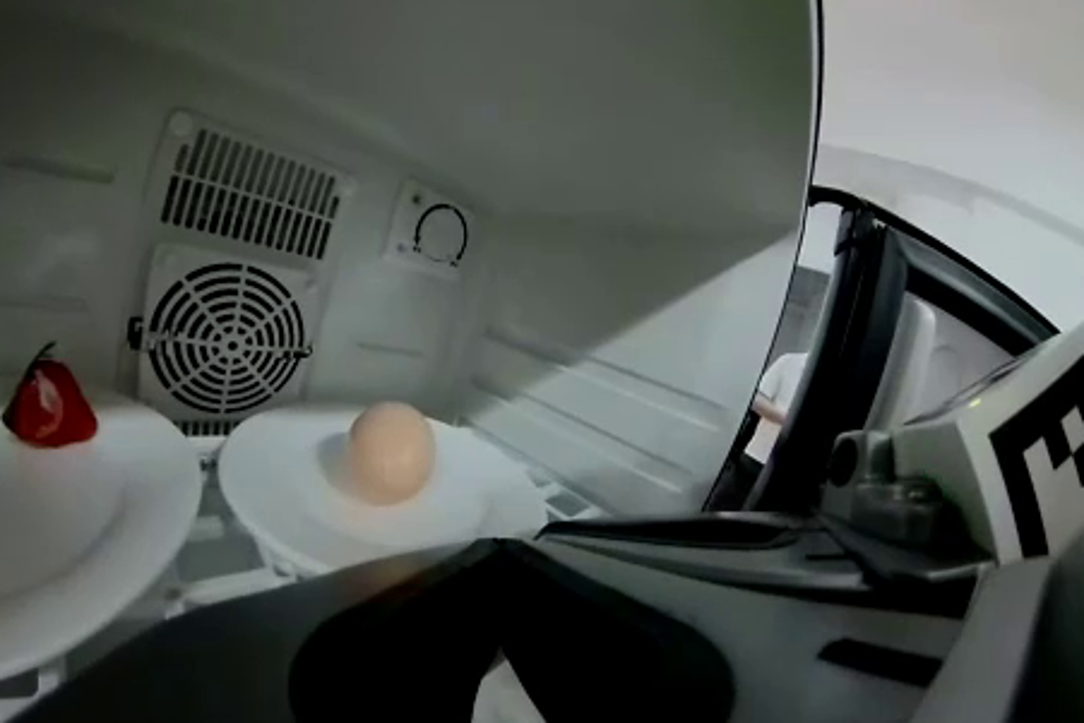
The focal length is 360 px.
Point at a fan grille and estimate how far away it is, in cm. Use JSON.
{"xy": [224, 332], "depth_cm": 15.4}
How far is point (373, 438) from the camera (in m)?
0.143
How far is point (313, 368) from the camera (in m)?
0.206
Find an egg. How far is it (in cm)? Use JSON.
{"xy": [390, 455], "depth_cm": 14.2}
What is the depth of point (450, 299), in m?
0.266
